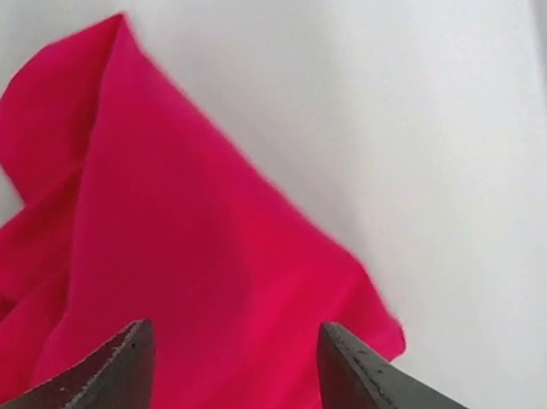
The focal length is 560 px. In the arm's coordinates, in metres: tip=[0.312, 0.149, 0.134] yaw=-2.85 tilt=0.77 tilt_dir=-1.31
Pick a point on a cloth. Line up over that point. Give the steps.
Cloth: at (148, 220)
Where the gripper would land: (231, 289)
Gap right in the image ≈ -0.032 m
Gap up in the image ≈ 0.027 m
Image right, in the arm's axes = (cos(yaw), sin(yaw)) = (cos(-2.85), sin(-2.85)) = (-0.958, -0.287)
Image up, in the arm's axes = (-sin(yaw), cos(yaw)) = (0.287, -0.958)
Move = gap right × image right + gap up × image up = -0.032 × (-0.958, -0.287) + 0.027 × (0.287, -0.958) = (0.038, -0.017) m
New position = tip + move = (0.312, 0.149) + (0.038, -0.017) = (0.350, 0.132) m
Distance to move = √(0.038² + (-0.017)²) = 0.042 m
Lined up to begin with (within 0.02 m)? 0.042 ≥ 0.02, so no
